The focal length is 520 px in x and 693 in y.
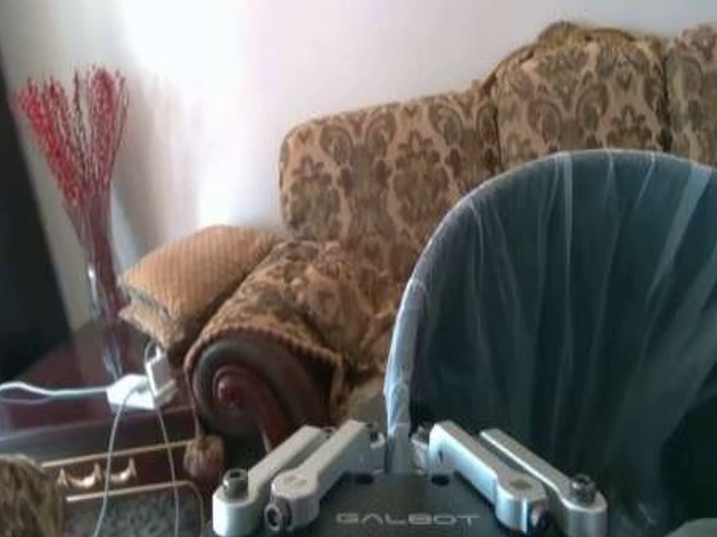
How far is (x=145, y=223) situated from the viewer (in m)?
2.21

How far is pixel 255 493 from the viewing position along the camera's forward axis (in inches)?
5.64

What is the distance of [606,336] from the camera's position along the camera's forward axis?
9.74 inches

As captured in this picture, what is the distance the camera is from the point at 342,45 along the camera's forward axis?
6.425ft

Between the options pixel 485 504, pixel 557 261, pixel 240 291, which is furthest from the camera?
pixel 240 291

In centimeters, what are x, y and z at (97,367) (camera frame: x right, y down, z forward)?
(-89.1, 25.2, 177.8)

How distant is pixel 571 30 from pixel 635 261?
1774 millimetres

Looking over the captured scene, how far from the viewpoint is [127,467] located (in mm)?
1480

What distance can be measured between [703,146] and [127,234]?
7.122 feet

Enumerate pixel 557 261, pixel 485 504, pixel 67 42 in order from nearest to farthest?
pixel 485 504 < pixel 557 261 < pixel 67 42

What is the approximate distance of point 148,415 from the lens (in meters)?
1.41

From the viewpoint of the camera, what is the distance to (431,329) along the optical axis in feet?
0.70

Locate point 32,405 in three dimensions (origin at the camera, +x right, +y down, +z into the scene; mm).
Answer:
(-1010, 318, 1615)

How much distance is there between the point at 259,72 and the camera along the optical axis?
201.7cm

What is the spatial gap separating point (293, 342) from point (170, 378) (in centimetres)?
39.3

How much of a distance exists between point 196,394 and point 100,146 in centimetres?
113.9

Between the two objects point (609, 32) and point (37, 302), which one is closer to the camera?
point (609, 32)

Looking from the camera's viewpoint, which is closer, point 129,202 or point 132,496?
point 132,496

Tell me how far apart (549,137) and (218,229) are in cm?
117.8

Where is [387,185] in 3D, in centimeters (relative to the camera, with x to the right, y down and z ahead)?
(9.5, -21.1, 171.7)

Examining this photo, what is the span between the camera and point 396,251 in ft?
5.65

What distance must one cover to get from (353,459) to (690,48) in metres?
1.84
